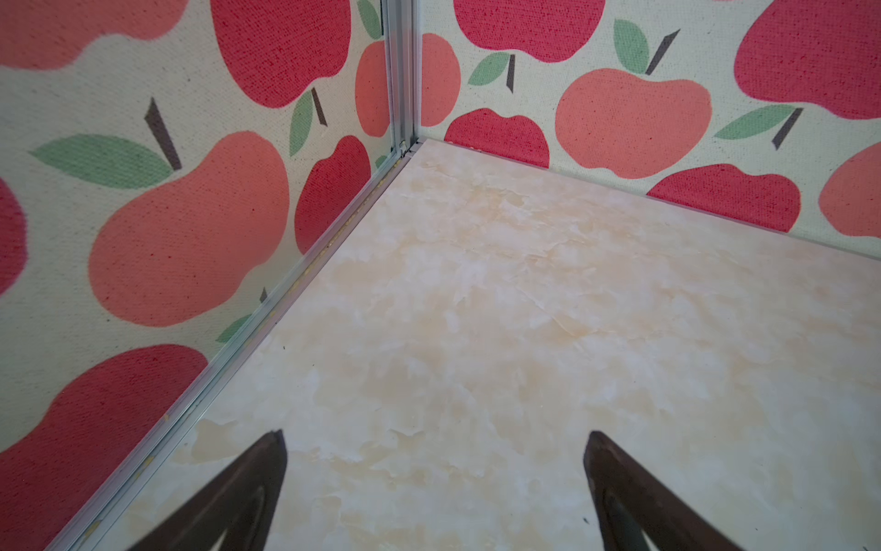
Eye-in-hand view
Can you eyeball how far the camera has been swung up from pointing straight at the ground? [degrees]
39 degrees
